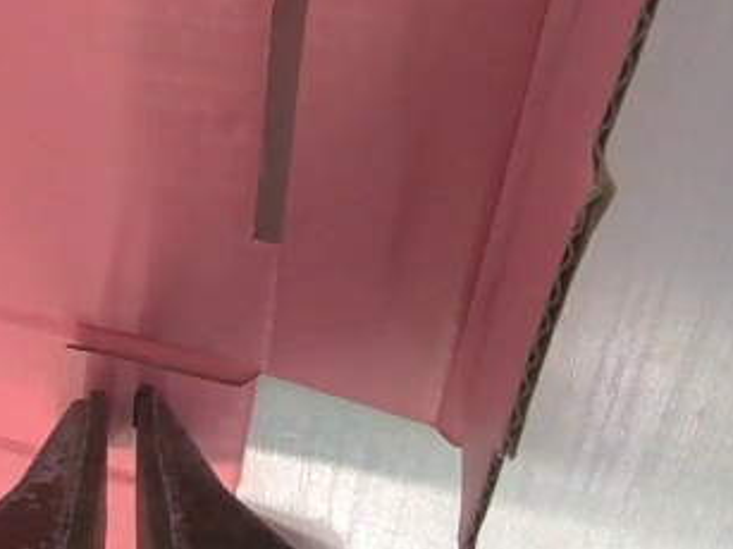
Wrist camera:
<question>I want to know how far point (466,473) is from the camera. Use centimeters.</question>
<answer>~14.2 centimeters</answer>
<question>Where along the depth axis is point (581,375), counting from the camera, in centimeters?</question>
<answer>~13.7 centimeters</answer>
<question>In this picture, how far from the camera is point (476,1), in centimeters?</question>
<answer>~11.0 centimeters</answer>
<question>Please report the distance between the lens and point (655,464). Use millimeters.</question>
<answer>~141 millimeters</answer>
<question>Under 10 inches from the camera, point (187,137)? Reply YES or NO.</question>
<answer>YES</answer>
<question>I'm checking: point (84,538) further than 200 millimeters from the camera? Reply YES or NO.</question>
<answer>NO</answer>
